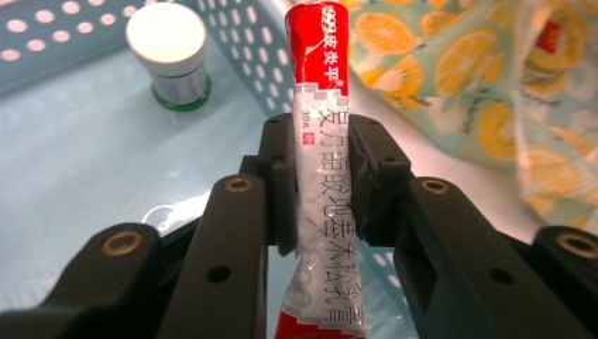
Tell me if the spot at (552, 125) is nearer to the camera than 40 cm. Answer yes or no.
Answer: yes
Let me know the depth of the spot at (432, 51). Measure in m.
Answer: about 0.200 m
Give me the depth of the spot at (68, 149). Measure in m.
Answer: about 0.192 m
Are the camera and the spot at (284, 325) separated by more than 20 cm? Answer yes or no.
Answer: no
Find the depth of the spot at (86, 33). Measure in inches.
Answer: about 7.8 in
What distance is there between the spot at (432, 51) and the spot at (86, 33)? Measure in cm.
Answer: about 22.6 cm
